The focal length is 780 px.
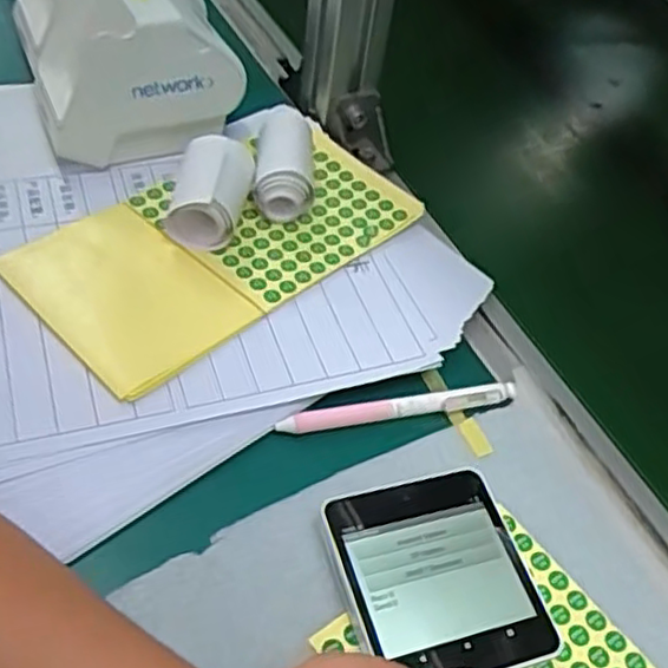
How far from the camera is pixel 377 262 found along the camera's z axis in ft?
1.583

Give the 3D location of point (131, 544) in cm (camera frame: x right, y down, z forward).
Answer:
(-9.4, 9.8, 35.5)

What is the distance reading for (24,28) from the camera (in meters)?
0.565

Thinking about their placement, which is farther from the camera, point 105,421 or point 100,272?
point 100,272

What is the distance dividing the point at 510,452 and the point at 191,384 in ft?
0.567

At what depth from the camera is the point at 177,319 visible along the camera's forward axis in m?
0.432

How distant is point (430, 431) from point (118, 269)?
0.199 m

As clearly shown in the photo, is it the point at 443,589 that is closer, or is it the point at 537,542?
the point at 443,589

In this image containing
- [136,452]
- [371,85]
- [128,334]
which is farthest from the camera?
[371,85]

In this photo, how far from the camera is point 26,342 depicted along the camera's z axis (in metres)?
0.410

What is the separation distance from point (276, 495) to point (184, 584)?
6.3cm

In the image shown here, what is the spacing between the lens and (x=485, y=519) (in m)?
0.363

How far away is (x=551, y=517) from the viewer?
39.2 cm

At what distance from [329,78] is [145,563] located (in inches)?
13.53

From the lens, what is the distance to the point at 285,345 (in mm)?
431

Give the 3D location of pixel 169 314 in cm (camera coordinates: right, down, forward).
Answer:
(-9.1, -1.0, 43.3)

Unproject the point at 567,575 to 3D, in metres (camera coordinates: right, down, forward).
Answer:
(0.112, 0.117, 0.369)

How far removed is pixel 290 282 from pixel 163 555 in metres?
0.178

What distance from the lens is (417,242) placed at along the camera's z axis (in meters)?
0.498

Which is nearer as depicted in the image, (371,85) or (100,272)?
(100,272)

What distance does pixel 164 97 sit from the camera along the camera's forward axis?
491 mm

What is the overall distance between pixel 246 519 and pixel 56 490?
9.0 centimetres

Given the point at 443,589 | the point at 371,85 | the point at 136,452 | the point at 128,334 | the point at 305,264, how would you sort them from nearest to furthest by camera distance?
the point at 443,589 < the point at 136,452 < the point at 128,334 < the point at 305,264 < the point at 371,85
